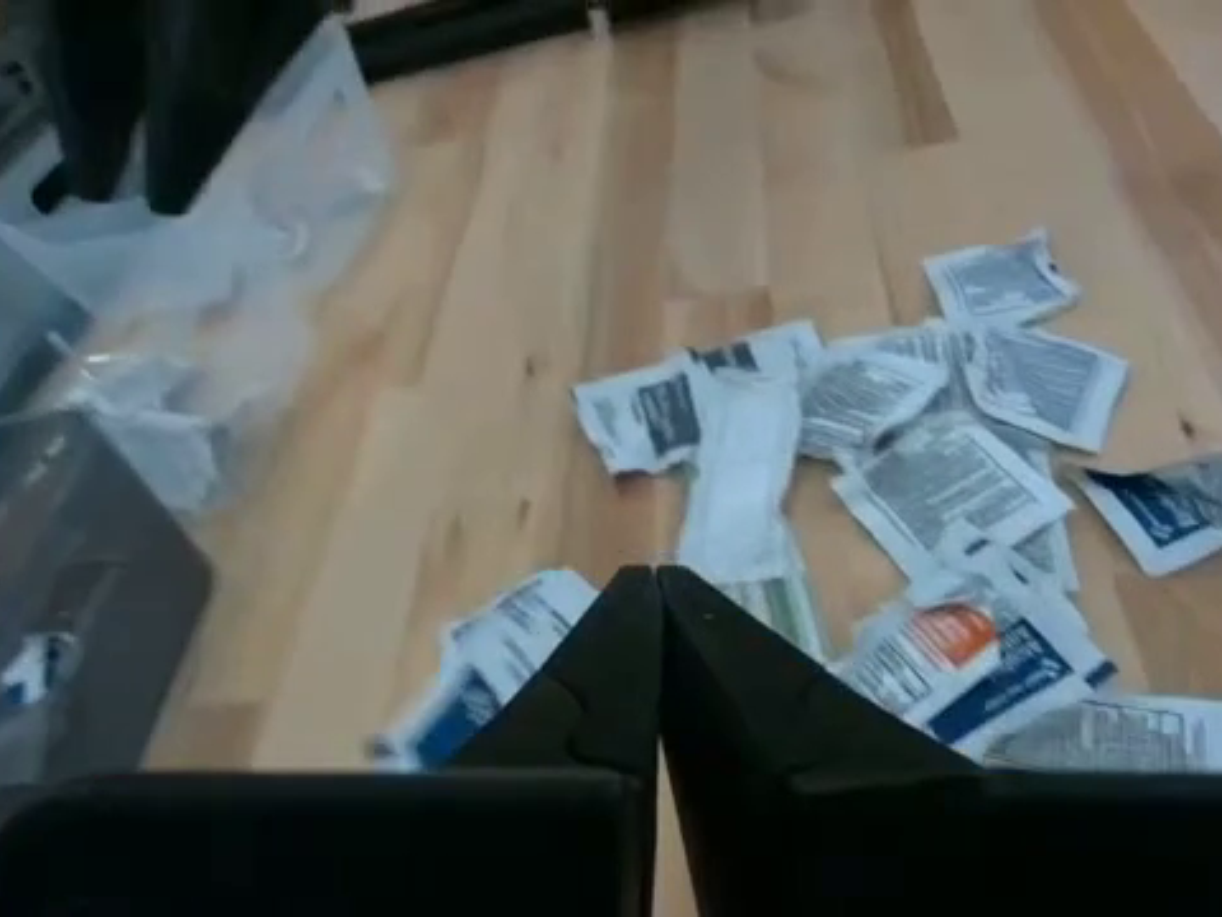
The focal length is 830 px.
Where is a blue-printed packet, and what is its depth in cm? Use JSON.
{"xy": [1192, 508], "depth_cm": 22.4}
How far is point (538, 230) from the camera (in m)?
0.420
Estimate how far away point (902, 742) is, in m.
0.062
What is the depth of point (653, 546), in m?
0.279
